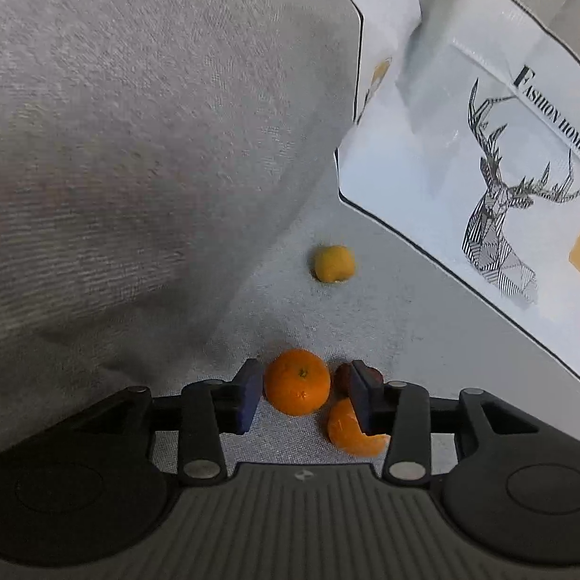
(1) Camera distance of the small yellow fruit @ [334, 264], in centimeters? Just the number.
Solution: 23.9
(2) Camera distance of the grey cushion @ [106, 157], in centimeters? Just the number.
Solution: 6.9
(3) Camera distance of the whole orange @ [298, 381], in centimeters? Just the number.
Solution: 18.9
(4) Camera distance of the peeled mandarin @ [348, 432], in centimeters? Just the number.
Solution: 18.8
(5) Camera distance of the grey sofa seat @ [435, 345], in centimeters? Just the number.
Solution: 26.8
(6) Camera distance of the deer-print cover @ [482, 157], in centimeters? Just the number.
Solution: 33.4
